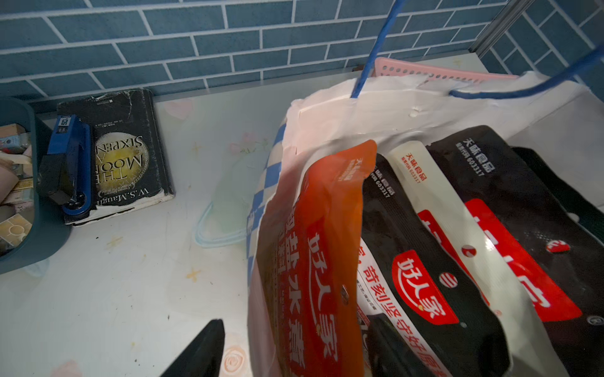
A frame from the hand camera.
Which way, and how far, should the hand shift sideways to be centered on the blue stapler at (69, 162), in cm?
Should be 32.2 centimetres left.
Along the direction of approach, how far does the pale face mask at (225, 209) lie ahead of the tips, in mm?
259 millimetres.
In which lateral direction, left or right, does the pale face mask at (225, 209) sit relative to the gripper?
Going by the photo, left.
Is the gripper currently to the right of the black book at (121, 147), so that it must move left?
Yes
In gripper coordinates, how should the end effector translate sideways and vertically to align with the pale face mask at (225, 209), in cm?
It's 12.1 centimetres left and 8.8 centimetres down in the gripper's frame.
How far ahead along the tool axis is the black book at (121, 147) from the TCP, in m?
0.300 metres from the fingertips.
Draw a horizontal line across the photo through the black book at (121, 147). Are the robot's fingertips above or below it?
In the photo, the robot's fingertips are below the black book at (121, 147).
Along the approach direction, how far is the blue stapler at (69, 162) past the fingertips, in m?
Estimated 0.230 metres.
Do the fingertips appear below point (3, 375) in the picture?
No.
